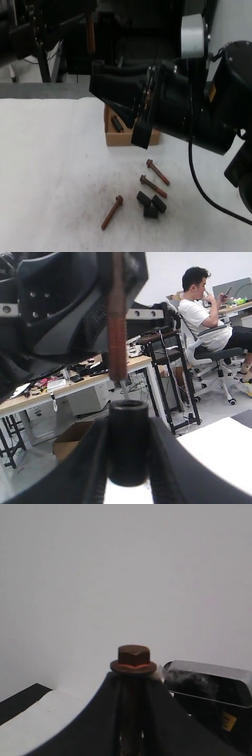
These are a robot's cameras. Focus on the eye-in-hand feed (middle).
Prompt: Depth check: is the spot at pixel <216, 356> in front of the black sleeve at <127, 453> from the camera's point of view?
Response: Nope

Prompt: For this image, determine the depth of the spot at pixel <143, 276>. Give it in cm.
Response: 11.2 cm

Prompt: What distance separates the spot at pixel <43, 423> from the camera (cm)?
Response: 307.8 cm

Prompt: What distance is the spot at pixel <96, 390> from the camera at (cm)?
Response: 290.4 cm

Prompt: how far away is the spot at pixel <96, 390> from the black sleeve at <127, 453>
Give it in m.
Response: 2.819 m

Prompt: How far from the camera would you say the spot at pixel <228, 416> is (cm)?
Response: 216.9 cm

